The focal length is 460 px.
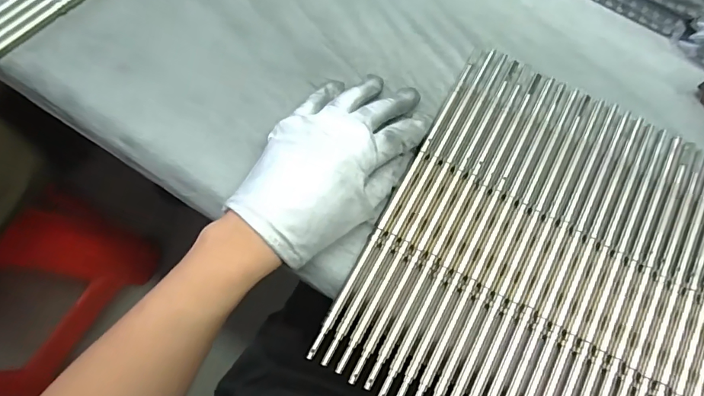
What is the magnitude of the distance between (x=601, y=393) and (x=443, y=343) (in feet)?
0.326

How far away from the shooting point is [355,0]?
38.3 centimetres

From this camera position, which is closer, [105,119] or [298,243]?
[298,243]

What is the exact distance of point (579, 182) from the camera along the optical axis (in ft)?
1.086

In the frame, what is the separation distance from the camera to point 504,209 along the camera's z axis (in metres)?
0.321

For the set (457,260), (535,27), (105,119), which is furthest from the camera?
(535,27)

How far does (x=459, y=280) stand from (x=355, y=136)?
11.6 centimetres

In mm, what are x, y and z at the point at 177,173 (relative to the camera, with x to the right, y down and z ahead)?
(-125, -18, 333)

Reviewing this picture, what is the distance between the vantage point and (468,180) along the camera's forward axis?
1.075 ft

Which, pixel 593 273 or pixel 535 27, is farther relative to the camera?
pixel 535 27

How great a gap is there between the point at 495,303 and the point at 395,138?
12.6 cm

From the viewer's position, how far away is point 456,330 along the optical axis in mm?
296

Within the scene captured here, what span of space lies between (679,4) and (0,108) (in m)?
0.664

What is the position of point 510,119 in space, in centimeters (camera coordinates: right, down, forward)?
(11.9, -5.9, 34.7)

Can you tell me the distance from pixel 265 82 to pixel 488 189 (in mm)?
181

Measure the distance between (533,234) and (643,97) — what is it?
149 mm

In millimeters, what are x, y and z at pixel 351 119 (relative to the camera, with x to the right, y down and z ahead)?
(0, -53, 311)

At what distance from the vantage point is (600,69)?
1.195 feet

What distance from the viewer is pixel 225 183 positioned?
325 mm

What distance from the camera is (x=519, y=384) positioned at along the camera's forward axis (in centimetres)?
28.5

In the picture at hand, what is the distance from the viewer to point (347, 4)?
382mm

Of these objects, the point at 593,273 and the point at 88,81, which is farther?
the point at 88,81

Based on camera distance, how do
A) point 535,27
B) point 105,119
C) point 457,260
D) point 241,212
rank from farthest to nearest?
point 535,27 > point 105,119 > point 457,260 > point 241,212
